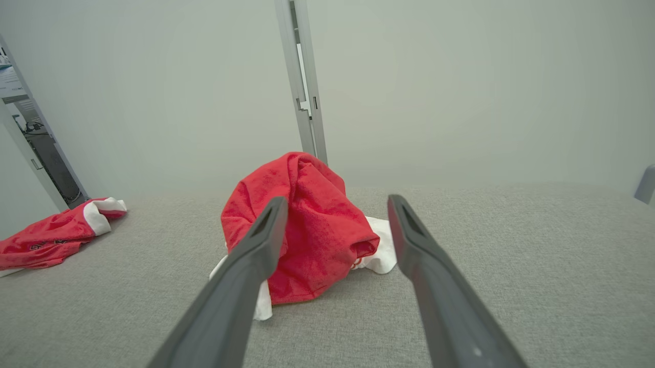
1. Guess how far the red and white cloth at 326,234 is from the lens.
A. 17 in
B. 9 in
B
